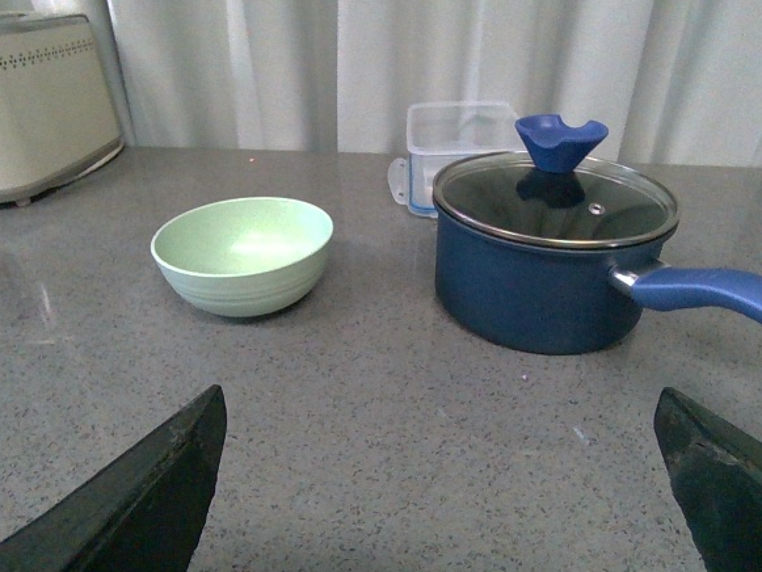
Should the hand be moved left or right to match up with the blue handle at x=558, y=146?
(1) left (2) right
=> 2
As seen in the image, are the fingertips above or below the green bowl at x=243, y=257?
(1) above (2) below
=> 2
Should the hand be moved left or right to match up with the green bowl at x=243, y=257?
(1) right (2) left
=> 2
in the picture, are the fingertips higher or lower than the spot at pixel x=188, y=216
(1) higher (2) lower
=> 2
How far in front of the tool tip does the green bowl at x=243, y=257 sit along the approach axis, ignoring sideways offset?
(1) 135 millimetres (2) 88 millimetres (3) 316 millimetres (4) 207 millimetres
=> 3
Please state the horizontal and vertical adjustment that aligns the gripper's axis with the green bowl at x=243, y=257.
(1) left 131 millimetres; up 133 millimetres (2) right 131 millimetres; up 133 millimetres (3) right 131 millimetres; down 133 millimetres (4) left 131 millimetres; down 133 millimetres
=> 4
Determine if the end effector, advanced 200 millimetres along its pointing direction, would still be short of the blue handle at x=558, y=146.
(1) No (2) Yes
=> 2
